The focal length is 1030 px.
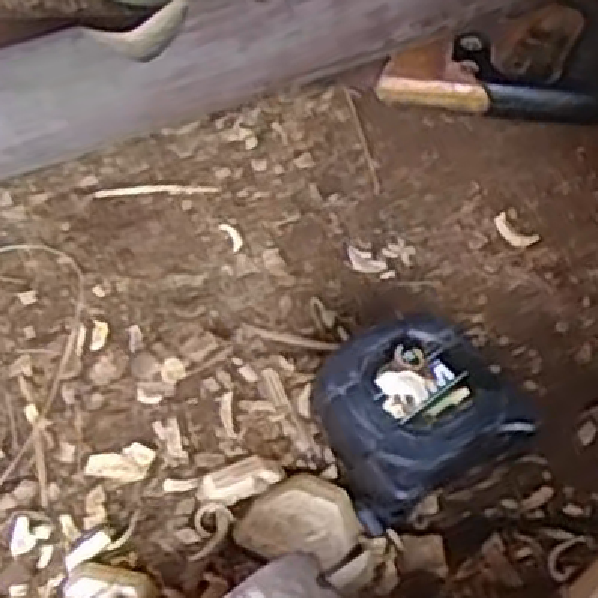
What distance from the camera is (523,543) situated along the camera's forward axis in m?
0.453

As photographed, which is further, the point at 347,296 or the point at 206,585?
the point at 347,296

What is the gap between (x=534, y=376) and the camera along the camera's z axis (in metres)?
0.513

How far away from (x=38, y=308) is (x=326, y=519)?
0.615 ft

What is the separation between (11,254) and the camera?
545mm

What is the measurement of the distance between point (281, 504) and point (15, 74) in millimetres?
262

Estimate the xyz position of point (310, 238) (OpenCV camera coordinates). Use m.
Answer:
(0.006, -0.034, 0.564)

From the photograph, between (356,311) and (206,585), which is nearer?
(206,585)

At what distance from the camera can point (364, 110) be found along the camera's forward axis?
64.3cm

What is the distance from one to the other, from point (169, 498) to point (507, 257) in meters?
0.232

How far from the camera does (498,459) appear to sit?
478 millimetres

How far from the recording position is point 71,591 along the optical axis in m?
0.431

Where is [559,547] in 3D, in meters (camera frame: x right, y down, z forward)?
(0.114, 0.108, 0.452)

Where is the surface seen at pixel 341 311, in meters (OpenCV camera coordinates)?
(0.022, 0.006, 0.532)

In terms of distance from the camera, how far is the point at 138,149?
0.600 meters

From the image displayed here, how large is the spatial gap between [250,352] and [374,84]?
0.220 meters

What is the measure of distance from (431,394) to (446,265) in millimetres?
126

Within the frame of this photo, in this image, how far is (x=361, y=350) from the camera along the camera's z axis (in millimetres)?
463

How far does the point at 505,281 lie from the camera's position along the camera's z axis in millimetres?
557

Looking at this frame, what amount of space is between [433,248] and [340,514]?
181 mm
